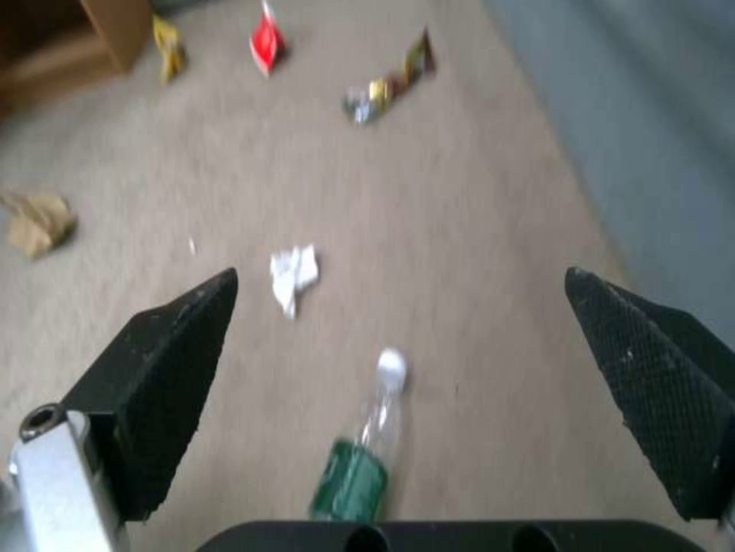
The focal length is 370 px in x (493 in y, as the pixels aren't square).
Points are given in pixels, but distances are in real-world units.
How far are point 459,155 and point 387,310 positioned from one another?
0.237 meters

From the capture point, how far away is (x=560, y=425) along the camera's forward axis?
1.092 ft

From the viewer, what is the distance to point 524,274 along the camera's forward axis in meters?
0.427

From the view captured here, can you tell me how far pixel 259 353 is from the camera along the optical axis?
0.447 meters

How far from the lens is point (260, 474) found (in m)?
0.369

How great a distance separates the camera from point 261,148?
69.5cm

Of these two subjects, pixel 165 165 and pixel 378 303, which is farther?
pixel 165 165

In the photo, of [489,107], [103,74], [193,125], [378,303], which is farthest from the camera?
[103,74]

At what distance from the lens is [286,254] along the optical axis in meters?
0.528

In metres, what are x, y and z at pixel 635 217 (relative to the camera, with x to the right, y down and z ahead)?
(0.274, -0.047, 0.384)

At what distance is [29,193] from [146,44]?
495 mm

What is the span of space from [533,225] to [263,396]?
1.167 ft

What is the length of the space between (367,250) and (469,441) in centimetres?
23.1

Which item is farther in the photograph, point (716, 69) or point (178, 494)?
point (178, 494)

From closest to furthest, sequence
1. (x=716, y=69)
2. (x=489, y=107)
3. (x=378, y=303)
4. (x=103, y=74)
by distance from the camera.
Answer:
1. (x=716, y=69)
2. (x=378, y=303)
3. (x=489, y=107)
4. (x=103, y=74)

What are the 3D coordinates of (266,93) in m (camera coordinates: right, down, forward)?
(-0.219, -0.295, 0.802)

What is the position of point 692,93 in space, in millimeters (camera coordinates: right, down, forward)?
(242, -104, 279)

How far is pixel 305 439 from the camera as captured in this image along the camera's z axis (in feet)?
1.242

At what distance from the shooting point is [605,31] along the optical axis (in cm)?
38.1

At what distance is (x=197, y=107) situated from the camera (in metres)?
0.834

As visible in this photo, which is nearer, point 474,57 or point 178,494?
point 178,494

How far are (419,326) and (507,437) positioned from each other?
12.6cm

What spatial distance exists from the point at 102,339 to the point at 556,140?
677mm
